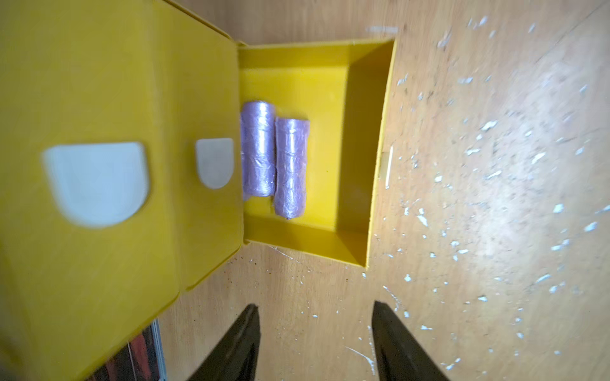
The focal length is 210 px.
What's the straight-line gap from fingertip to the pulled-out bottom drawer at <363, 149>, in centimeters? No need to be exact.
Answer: 18
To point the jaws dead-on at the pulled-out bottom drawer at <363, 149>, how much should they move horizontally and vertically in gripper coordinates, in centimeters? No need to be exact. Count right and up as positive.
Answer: [6, 2]
